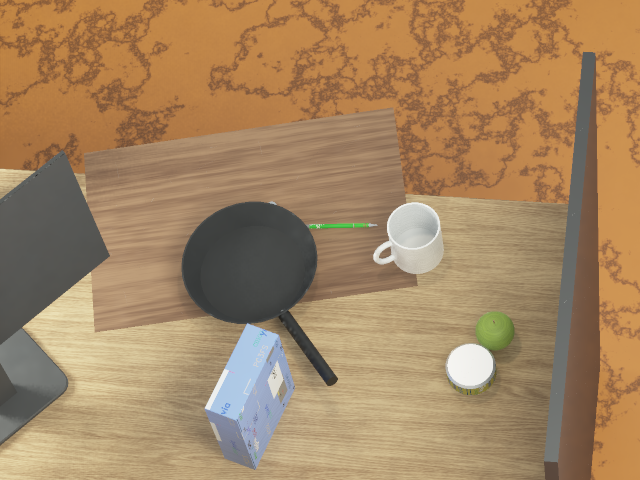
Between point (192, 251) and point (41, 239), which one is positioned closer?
point (41, 239)

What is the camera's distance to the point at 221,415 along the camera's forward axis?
360.0 cm

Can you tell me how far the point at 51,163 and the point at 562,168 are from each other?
1567 millimetres

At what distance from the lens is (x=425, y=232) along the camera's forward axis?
12.946 feet

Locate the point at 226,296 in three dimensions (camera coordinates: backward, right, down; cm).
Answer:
(-393.3, -16.4, 9.9)

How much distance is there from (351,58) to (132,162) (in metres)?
1.011

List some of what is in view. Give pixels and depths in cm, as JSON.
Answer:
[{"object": "pan", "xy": [254, 269], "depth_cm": 395.1}, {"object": "mug", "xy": [413, 239], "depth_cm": 394.2}]

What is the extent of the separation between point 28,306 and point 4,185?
0.395 meters

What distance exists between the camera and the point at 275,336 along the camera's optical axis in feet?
11.979

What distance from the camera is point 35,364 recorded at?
3.909 metres

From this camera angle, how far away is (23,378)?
3899mm

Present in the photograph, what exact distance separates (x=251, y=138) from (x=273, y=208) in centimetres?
18.0

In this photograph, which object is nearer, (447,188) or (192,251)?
(192,251)

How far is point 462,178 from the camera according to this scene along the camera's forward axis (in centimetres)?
480.0

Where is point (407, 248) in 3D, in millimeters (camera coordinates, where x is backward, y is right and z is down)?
(-3835, 150, 15)

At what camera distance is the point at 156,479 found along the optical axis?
3793 millimetres

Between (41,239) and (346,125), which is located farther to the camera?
(346,125)

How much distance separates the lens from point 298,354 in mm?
3870
